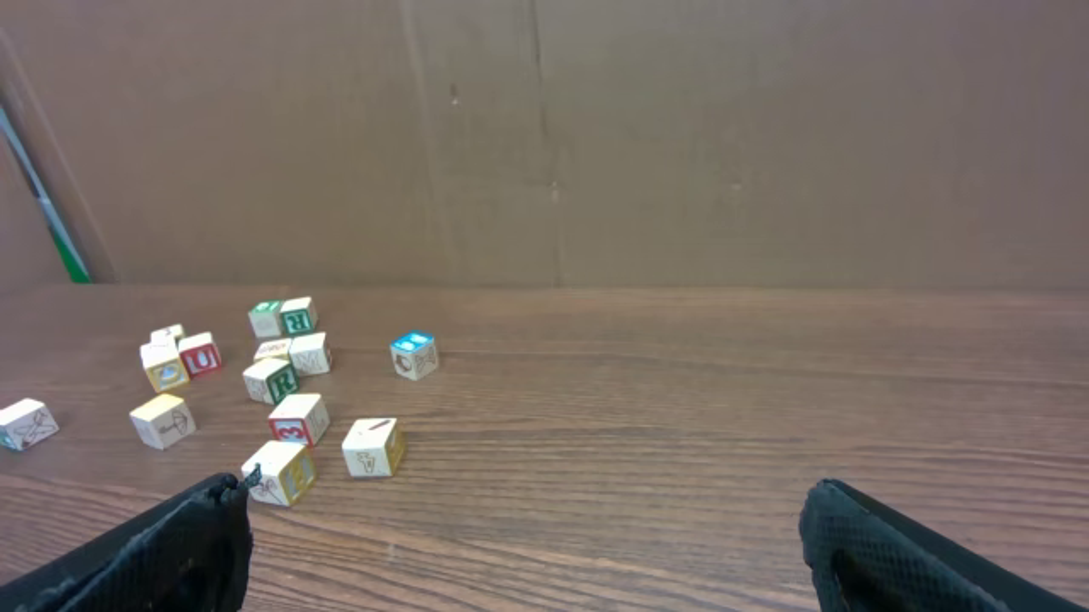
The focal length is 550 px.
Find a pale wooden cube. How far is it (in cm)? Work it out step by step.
Pixel: (290, 473)
Edges: (258, 450), (302, 495)
Span in pixels = sqrt((302 - 258)^2 + (495 - 450)^2) = 63 px
Physical span ≈ 4.3 cm
Depth = focal length * physical span / span in pixels = 550 * 4.3 / 63 = 37.5 cm
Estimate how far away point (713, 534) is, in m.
0.311
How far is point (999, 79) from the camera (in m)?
0.459
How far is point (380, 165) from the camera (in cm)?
66.6
